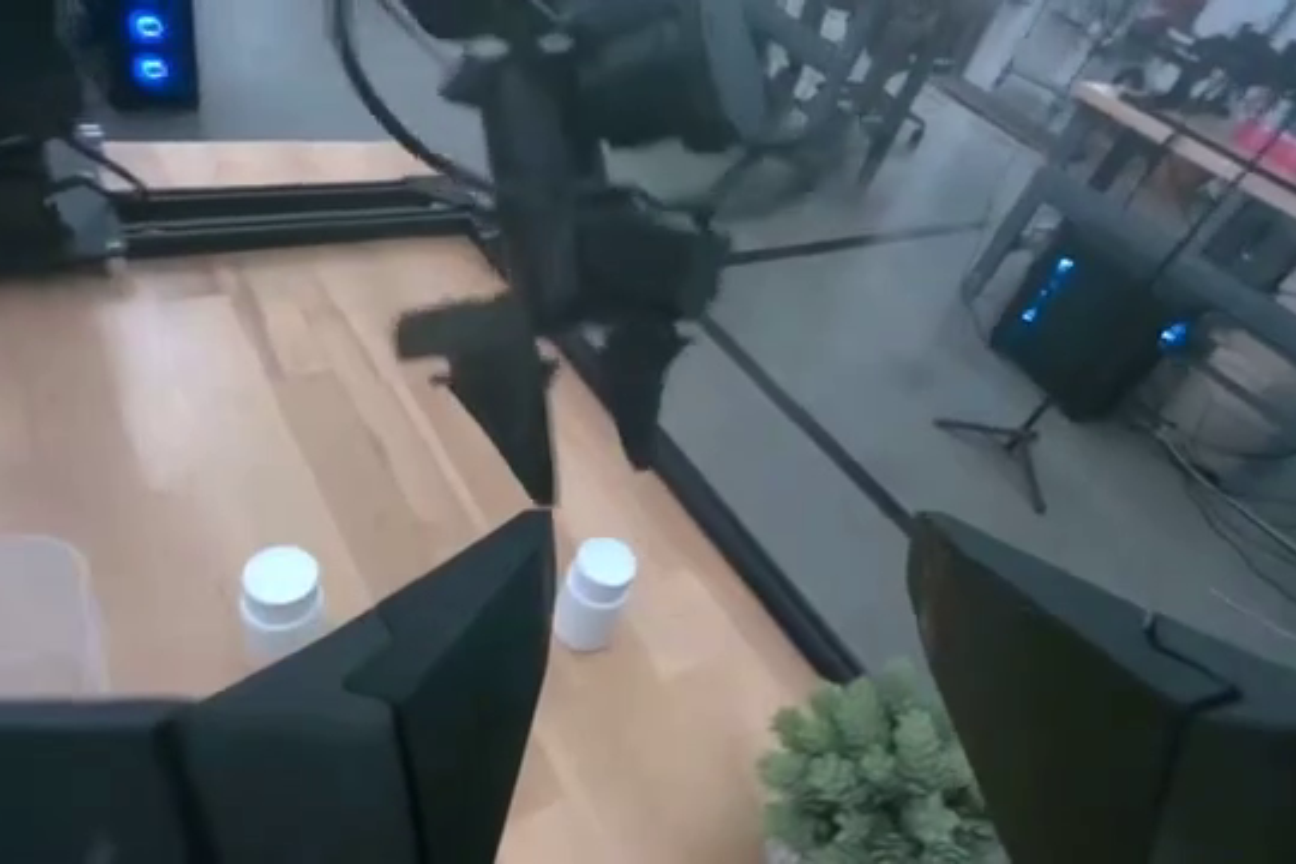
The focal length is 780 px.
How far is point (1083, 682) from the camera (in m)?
0.069
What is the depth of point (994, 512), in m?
2.270
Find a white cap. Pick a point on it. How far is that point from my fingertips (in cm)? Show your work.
Where the fingertips would meet: pixel (720, 557), depth ~ 10.9 cm
White cap: pixel (282, 591), depth ~ 39.0 cm
Forward = object depth - fingertip depth = 39.0 - 10.9 = 28.1 cm
Right of the fingertips ~ -19.4 cm
Down from the fingertips ~ 6.5 cm
Distance = sqrt(forward**2 + right**2 + down**2) = sqrt(28.1**2 + (-19.4)**2 + 6.5**2) = 34.8 cm
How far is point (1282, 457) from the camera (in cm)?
271.0
